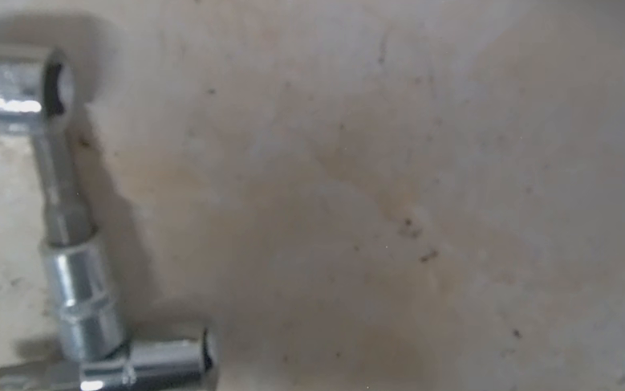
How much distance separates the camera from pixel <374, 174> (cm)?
I'd say 8.6 centimetres.
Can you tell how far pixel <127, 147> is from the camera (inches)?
3.2 inches.
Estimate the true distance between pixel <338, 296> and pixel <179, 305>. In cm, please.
Approximately 2.7 centimetres.
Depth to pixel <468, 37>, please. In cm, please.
It's 7.8 centimetres away.
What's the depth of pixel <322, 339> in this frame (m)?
It's about 0.098 metres away.
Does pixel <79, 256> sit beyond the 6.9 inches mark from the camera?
No.
